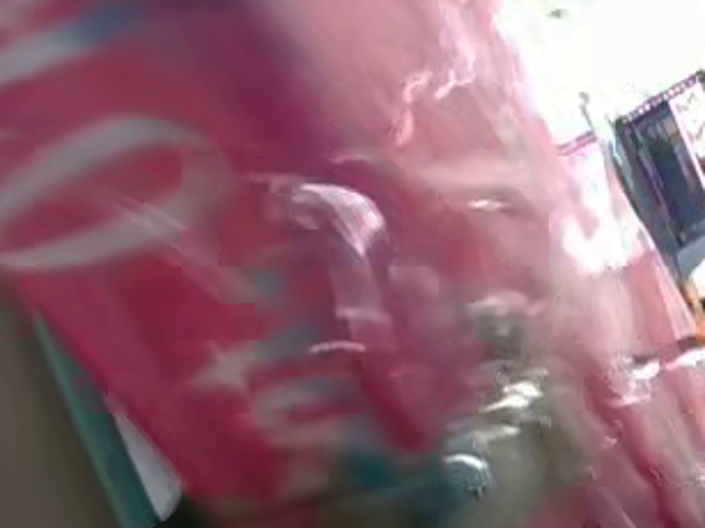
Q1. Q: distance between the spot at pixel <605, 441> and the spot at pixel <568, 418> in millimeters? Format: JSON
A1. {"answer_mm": 5}

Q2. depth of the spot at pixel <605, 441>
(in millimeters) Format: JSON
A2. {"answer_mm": 71}

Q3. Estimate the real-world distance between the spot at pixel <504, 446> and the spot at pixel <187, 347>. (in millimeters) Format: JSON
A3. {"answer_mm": 24}

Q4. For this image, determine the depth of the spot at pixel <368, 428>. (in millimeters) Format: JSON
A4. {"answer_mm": 63}

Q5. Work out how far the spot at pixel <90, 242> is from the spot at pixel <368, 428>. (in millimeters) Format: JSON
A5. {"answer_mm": 23}

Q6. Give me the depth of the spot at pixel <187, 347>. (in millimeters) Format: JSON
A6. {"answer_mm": 65}

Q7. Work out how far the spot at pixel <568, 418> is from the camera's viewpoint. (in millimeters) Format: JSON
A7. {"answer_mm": 69}

